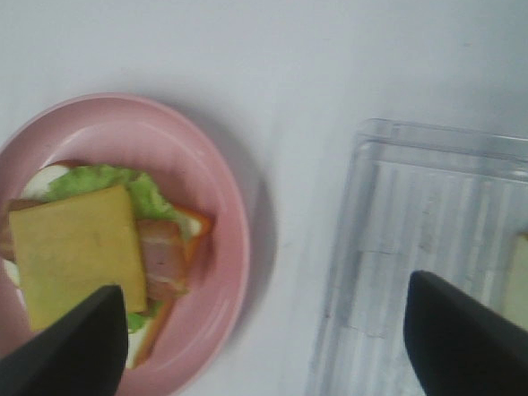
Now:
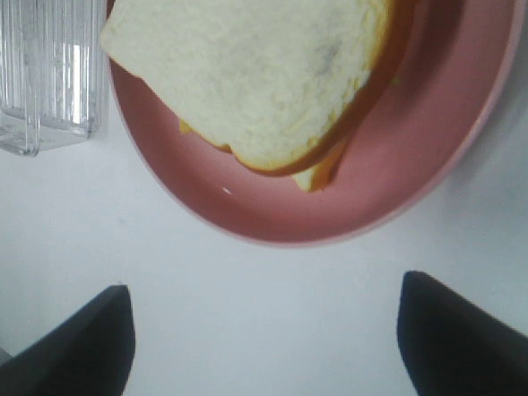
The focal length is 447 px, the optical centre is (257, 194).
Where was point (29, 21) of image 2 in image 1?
out of view
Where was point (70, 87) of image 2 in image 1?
out of view
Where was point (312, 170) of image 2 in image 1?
[139, 353]
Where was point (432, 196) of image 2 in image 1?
[221, 363]
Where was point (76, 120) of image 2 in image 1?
out of view
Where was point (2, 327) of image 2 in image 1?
out of view
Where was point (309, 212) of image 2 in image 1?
[138, 382]
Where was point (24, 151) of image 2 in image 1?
out of view
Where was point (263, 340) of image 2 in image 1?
out of view
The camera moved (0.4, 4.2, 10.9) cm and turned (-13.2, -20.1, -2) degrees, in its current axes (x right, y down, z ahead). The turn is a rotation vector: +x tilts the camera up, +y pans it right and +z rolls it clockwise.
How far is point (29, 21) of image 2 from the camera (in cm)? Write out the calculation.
In image 1: out of view, so can't triangulate
Depth ≈ 33.6 cm
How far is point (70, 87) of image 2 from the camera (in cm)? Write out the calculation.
In image 1: out of view, so can't triangulate
Depth ≈ 31.9 cm
